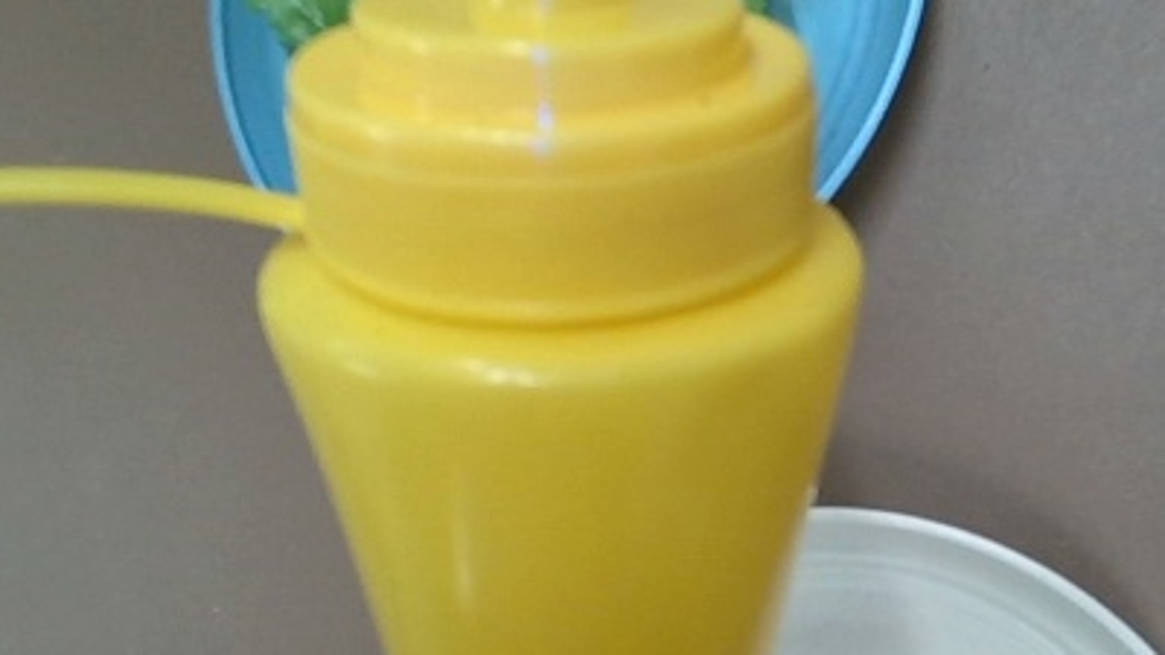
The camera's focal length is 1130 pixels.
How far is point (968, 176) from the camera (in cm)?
28.7
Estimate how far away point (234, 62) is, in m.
0.32
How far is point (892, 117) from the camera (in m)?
0.29
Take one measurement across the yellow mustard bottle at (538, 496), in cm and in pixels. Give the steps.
Real size ≈ 4.1 cm
Edges: (350, 546), (832, 420)
Size in the image = √((832 − 350)² + (546 − 420)²) = 498 px
